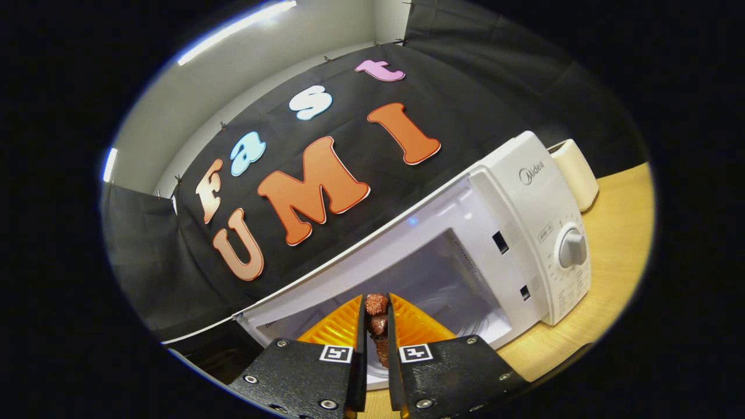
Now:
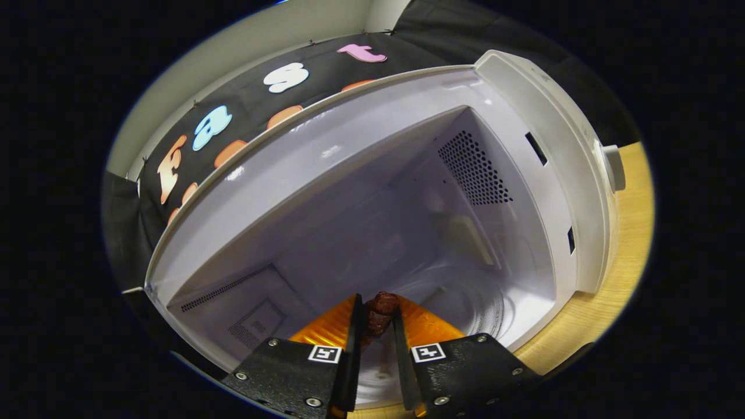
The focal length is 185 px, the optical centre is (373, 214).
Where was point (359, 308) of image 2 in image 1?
moved
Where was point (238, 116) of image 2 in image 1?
[272, 144]
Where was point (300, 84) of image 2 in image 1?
[326, 111]
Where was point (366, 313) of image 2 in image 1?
moved
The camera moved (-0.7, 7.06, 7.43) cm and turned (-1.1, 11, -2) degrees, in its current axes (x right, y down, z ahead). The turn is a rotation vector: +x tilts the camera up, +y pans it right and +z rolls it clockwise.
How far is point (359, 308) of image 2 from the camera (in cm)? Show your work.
In image 1: it moved, so can't triangulate
Estimated depth: about 10.9 cm
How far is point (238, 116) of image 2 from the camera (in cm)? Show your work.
In image 1: (272, 144)
Lens distortion: too large to triangulate
Estimated depth: about 47.1 cm
